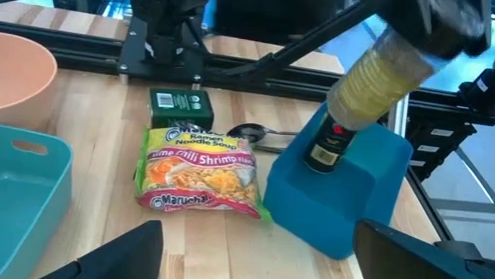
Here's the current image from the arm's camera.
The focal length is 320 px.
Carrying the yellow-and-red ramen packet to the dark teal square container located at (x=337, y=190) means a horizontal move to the right in the frame.
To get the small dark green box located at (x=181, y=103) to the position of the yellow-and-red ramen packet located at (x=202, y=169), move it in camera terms 0.036 m to the right, 0.089 m down and 0.083 m back.
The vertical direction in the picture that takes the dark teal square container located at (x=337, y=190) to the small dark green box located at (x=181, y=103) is up.
